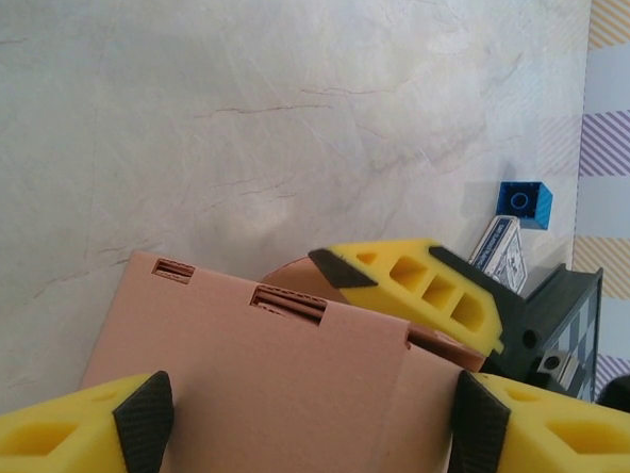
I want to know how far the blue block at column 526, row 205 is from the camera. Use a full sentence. In this image, the depth of the blue block at column 526, row 205 is roughly 13.5in.
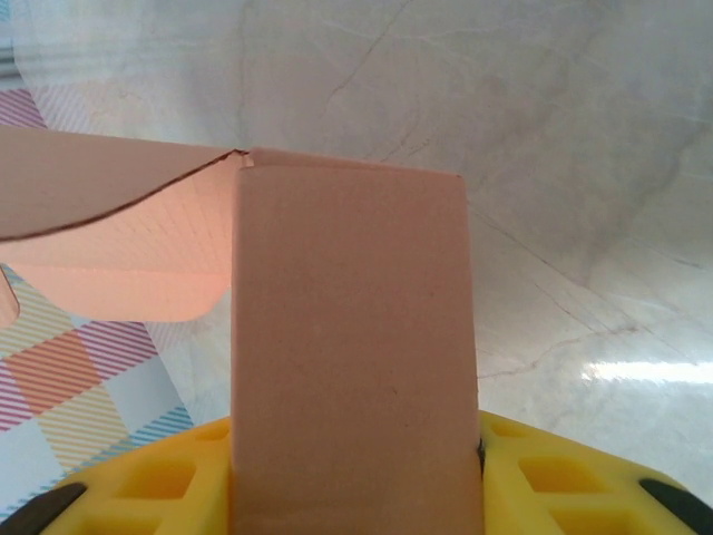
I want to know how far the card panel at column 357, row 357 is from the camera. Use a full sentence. In this image, the depth of the card panel at column 357, row 357 is roughly 2.8in.
